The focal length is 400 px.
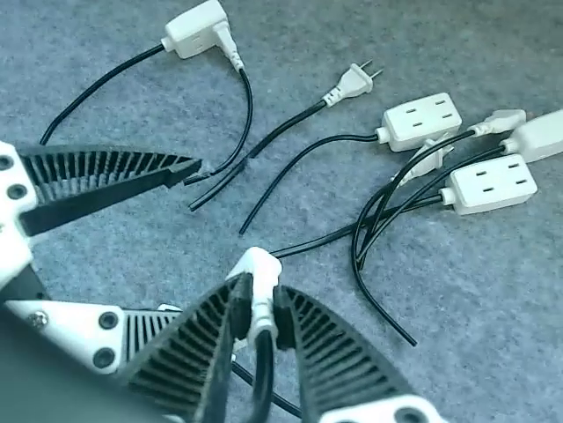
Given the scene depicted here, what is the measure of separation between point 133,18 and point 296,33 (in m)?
0.146

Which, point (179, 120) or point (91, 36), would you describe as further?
point (91, 36)

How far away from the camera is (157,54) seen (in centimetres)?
33.7

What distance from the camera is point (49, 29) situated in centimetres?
35.6

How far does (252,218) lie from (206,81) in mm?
125

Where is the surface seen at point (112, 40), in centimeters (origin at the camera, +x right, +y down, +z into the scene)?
(-15.5, -14.9, 34.6)

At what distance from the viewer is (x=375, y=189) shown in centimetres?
28.3

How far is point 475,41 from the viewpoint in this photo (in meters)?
0.316

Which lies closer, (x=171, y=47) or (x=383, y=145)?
(x=383, y=145)

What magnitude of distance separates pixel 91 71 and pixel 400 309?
12.22 inches

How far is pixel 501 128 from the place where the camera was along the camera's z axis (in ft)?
0.884

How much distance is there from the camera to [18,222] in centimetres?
13.3

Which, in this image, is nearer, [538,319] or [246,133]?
[538,319]

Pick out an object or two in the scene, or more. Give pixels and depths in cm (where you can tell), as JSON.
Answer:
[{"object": "white outlet socket", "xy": [422, 122], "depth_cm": 27.5}, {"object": "white plug", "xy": [256, 269]}, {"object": "loose two-prong plug", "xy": [352, 84], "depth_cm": 30.0}]

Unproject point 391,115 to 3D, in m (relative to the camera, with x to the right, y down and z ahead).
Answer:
(0.071, -0.068, 0.279)

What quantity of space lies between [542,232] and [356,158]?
133 mm

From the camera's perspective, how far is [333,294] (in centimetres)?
26.2

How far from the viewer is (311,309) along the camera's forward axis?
0.110 metres
